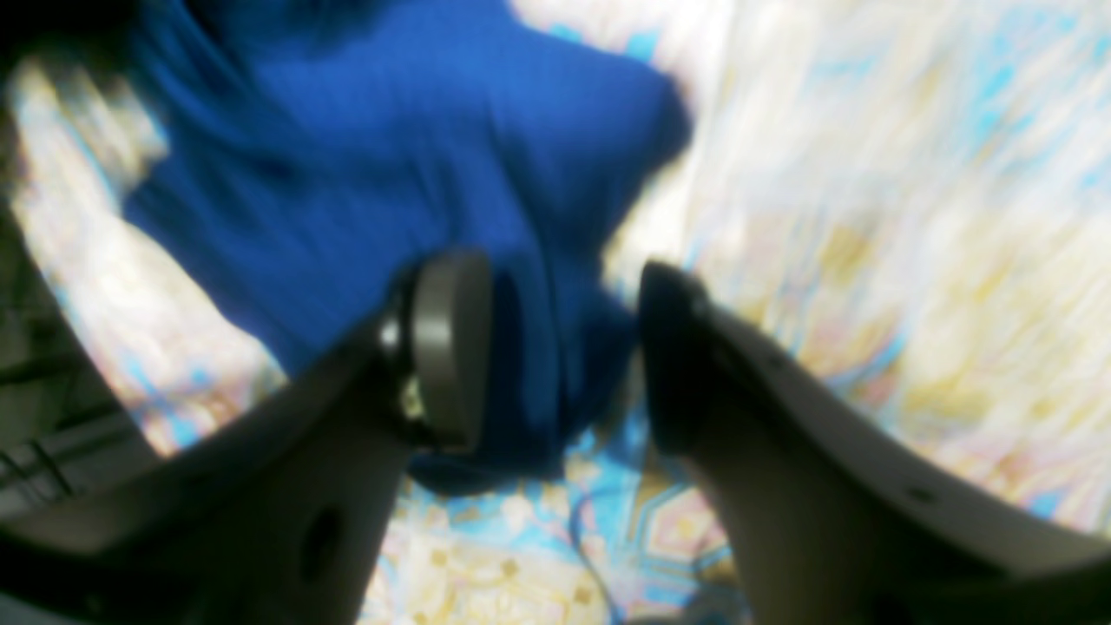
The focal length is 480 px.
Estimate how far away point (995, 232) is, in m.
0.177
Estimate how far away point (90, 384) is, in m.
0.240
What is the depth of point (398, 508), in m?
0.220
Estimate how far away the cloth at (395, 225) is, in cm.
20.3
